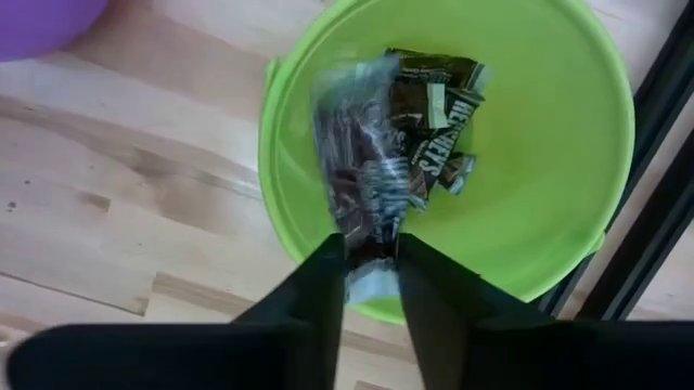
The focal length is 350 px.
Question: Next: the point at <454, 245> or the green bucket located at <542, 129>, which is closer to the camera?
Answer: the green bucket located at <542, 129>

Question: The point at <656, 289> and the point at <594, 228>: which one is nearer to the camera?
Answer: the point at <594, 228>

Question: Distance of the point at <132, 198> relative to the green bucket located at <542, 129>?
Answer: 10.5 in

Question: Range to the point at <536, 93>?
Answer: 6.8 in

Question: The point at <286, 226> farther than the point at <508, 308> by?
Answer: 3.2 in

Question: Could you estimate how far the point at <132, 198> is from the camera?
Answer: 10.0 in

